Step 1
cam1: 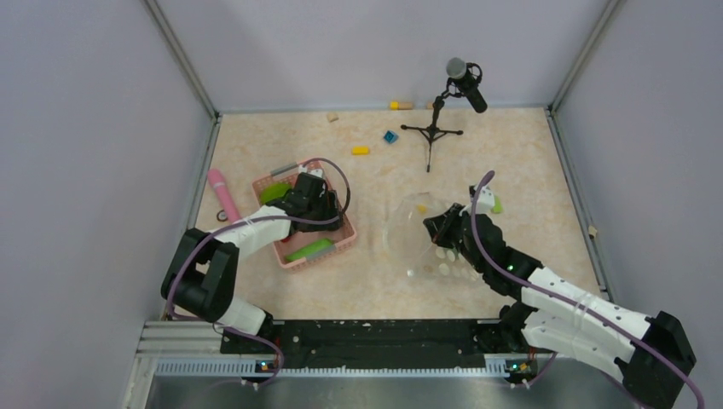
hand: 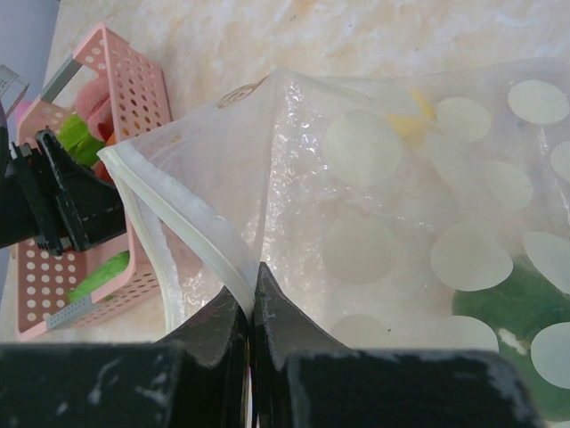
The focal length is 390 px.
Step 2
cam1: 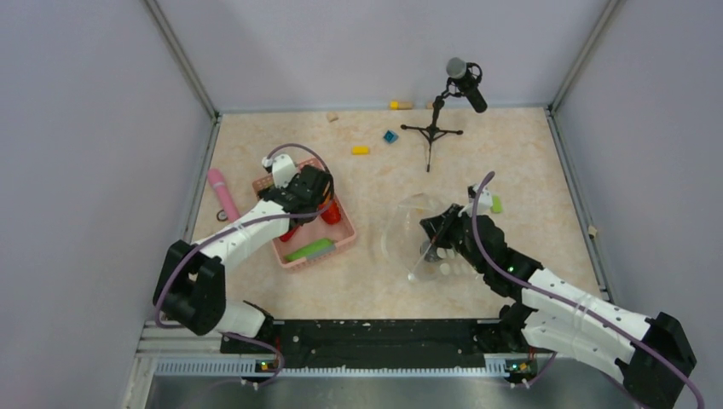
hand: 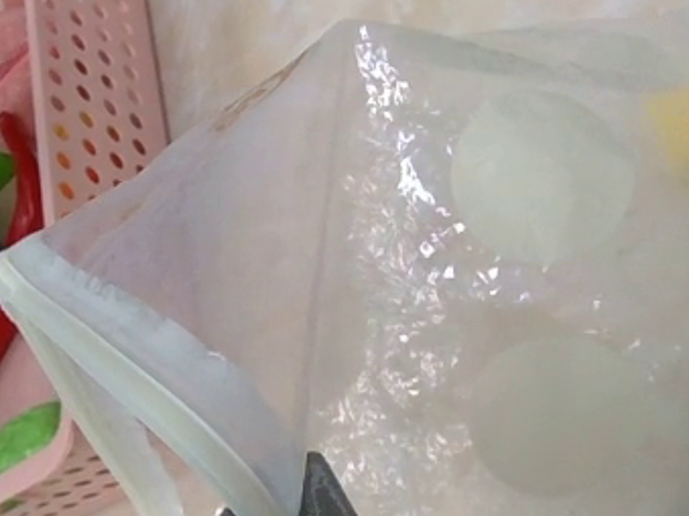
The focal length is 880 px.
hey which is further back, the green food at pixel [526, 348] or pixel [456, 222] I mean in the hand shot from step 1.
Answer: In terms of distance to the camera, between the green food at pixel [526, 348] and pixel [456, 222] the larger belongs to pixel [456, 222].
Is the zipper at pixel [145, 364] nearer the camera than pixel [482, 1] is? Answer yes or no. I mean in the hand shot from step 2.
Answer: Yes
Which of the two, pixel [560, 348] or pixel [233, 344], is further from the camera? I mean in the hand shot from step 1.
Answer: Between pixel [560, 348] and pixel [233, 344], the greater distance from the camera belongs to pixel [560, 348].
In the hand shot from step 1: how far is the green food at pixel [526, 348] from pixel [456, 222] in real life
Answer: Pixel [456, 222] and the green food at pixel [526, 348] are 0.079 metres apart.
